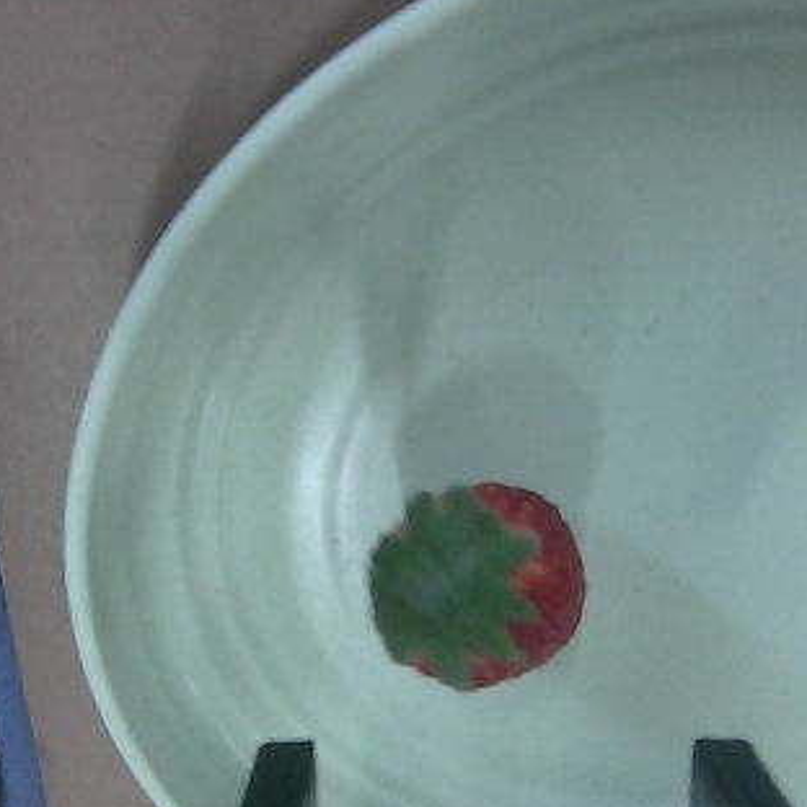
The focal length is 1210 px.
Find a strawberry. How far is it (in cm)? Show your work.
Location: (479, 575)
Endpoints: (374, 606), (580, 565)
Size in pixels = sqrt((580 - 374)^2 + (606 - 565)^2) = 210 px
Physical size ≈ 3.5 cm
Depth = focal length * physical size / size in pixels = 1210 * 3.5 / 210 = 20.2 cm
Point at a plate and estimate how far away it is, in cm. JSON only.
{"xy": [772, 226], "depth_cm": 17.0}
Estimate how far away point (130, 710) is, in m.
0.19
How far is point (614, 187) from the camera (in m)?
0.17
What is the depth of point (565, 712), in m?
0.22
